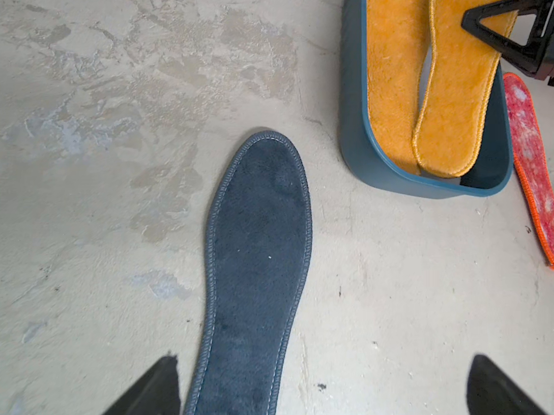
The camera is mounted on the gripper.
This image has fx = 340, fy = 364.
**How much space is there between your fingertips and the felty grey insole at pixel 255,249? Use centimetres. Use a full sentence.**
The distance separating the felty grey insole at pixel 255,249 from the fingertips is 17.1 cm.

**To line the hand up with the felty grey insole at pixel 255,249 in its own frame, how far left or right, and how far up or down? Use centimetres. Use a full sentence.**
In the gripper's own frame, pointing the fingers straight at the felty grey insole at pixel 255,249 calls for a shift of 5.3 cm left and 7.5 cm down.

